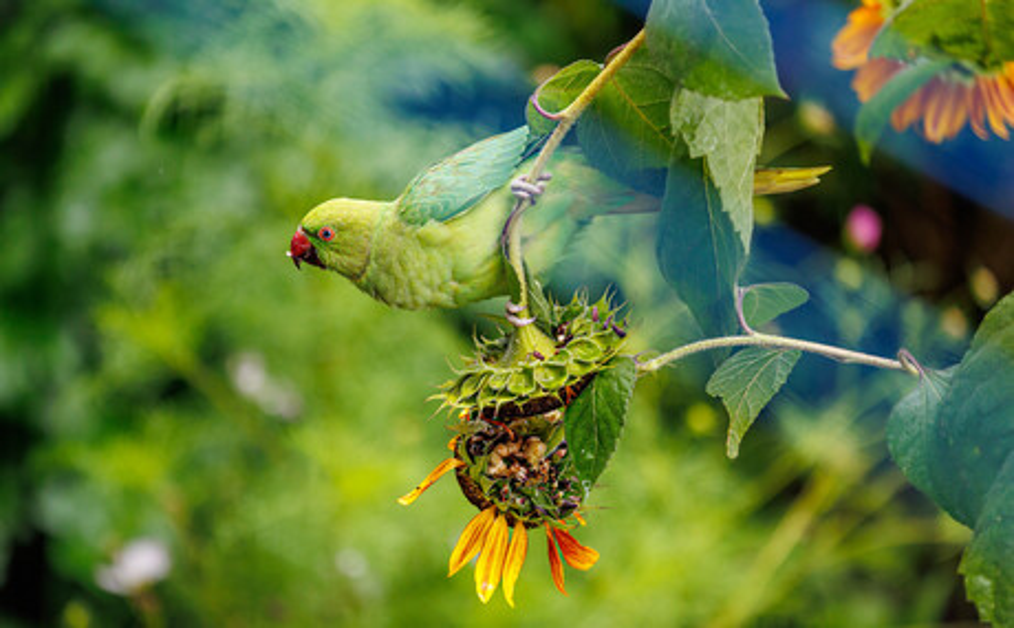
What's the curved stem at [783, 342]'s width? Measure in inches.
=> 0.2 inches
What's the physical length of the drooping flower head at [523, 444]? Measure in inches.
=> 7.2 inches
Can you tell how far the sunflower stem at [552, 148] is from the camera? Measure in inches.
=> 33.7 inches
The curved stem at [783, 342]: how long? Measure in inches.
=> 6.9 inches
